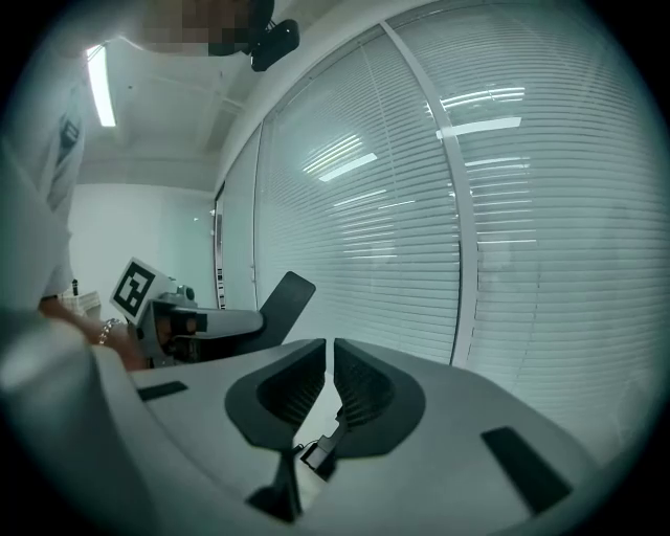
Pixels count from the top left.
Prompt: Does the handset at (284, 298) appear closer to the camera than the point at (270, 142) in this picture? Write 1 for yes and 0 for no.
Response: 1

Prompt: How far off is the point at (403, 318) from whoever took this picture (centimetres)?
Response: Approximately 41.1 centimetres.

Prompt: Camera-to-point at (316, 125) range (centimetres)?
Response: Approximately 58.3 centimetres.

Prompt: Depth to the point at (417, 268), please. Answer in centimetres.
Response: Approximately 38.3 centimetres.

Prompt: Identify whichever of the point at (206, 291) and the point at (302, 328) lies farther from the camera.
Response: The point at (206, 291).

